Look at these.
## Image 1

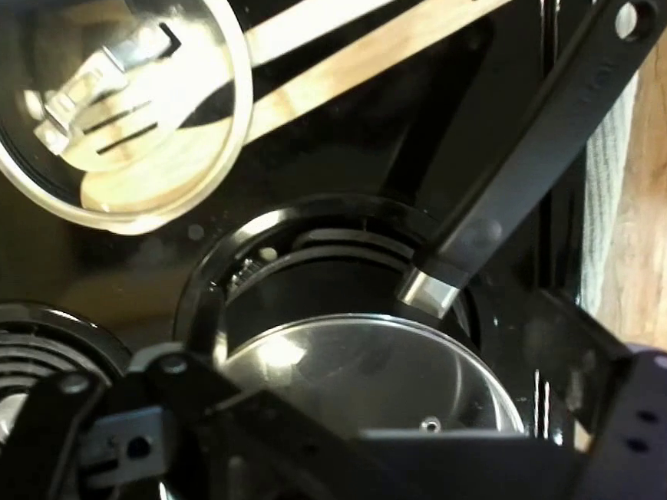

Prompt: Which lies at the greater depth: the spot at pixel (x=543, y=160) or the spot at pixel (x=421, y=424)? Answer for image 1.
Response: the spot at pixel (x=421, y=424)

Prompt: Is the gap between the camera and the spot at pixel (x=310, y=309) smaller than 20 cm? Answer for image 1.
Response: no

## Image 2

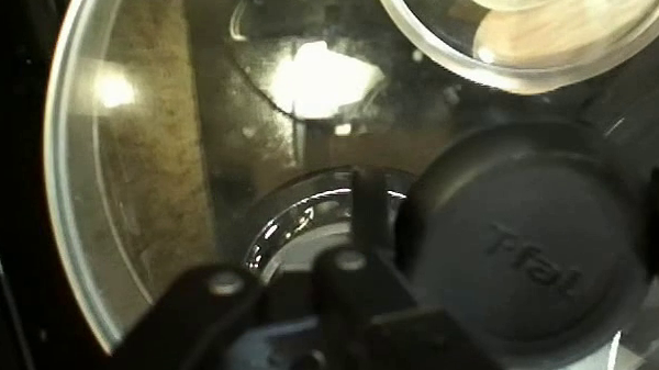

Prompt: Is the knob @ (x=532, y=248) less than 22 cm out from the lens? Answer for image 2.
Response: yes

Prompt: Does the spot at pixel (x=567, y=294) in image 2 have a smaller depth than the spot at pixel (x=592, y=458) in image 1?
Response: no

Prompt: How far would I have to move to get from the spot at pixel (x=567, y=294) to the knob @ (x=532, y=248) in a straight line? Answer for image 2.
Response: approx. 1.1 cm

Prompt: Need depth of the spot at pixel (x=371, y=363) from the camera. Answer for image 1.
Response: approx. 31.8 cm

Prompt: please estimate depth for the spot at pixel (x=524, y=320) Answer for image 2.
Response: approx. 14.6 cm

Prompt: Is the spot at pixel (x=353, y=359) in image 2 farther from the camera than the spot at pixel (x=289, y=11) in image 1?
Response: no

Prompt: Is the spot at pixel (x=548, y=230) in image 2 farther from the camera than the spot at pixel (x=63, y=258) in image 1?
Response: no

